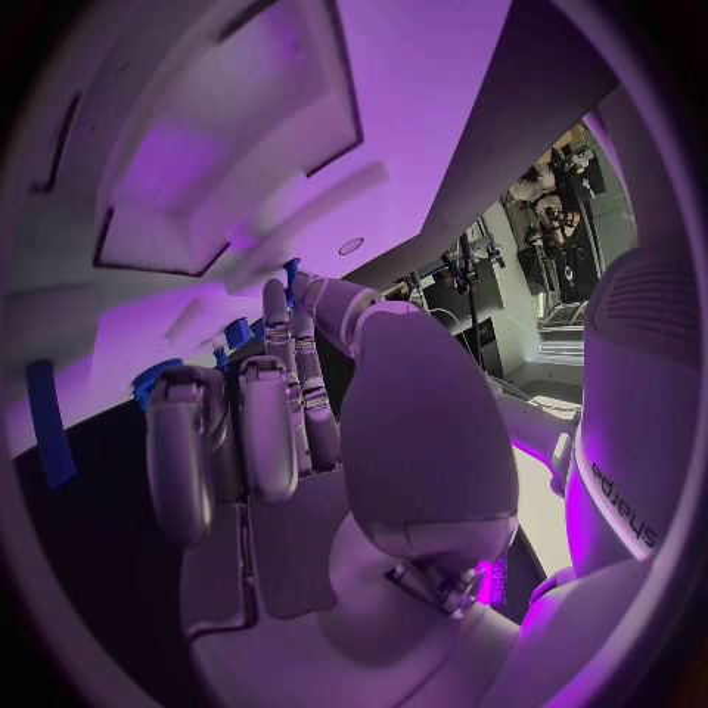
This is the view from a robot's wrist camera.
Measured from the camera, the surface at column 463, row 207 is 20.9 cm away.
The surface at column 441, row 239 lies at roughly 33.2 cm from the camera.
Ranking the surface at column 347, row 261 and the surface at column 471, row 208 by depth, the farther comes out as the surface at column 471, row 208.
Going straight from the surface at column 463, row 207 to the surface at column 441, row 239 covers 12.7 cm.
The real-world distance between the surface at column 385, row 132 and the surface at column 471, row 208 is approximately 24.7 cm.
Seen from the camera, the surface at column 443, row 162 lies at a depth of 9.4 cm.
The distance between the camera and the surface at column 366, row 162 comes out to 7.5 cm.
